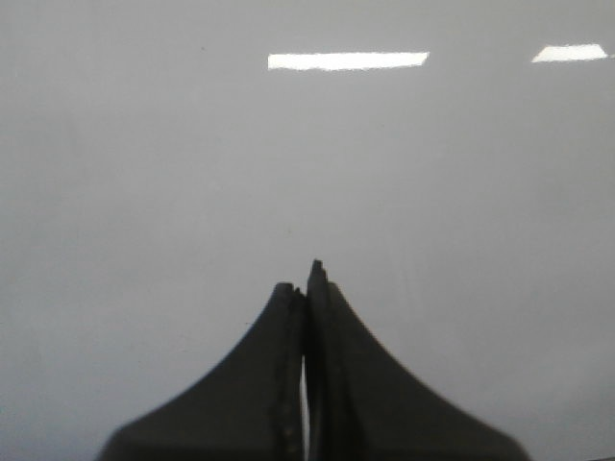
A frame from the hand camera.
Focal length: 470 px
Operator: Depth of pixel column 556, row 418 from the viewer?
Robot: 14.7 inches
Operator: How far is pixel column 306, row 36 from where the picture was taken?
Robot: 11.1 inches
Operator: closest to cam between pixel column 289, row 401 and pixel column 538, row 383?
Robot: pixel column 289, row 401
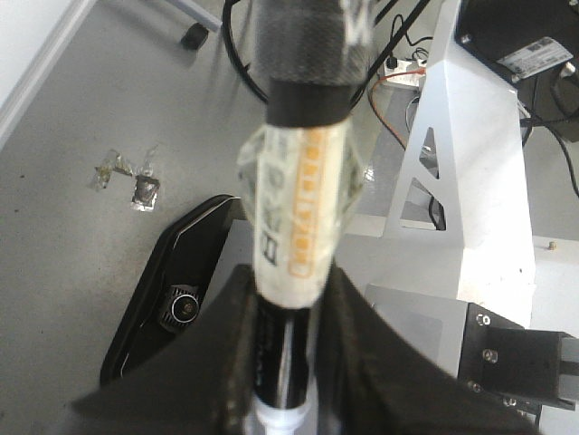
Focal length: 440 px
Operator: Depth of pixel column 355, row 329 from the viewer?
Robot: 3.6 inches
Operator: How far is pixel column 185, row 198 from where the picture was taken?
Robot: 38.6 inches
Operator: closest to cam between pixel column 21, row 175 and pixel column 174, row 391?
Robot: pixel column 174, row 391
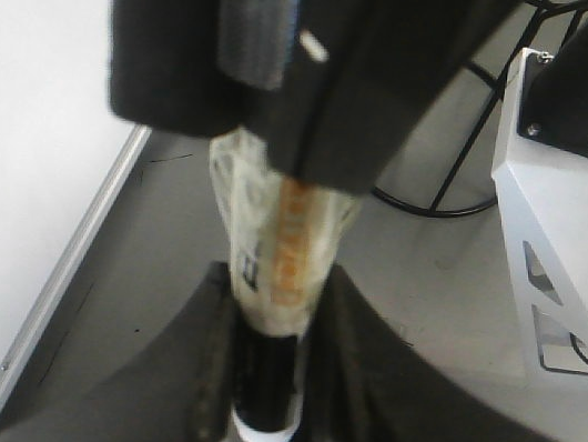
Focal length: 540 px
Operator: Depth of pixel column 528, row 375 from the viewer?
Robot: 20.3 inches
Operator: How far is pixel column 443, row 183 from where the picture was taken?
Robot: 46.8 inches
Operator: closest to cam between pixel column 122, row 104 and pixel column 530, row 78?
Robot: pixel column 122, row 104
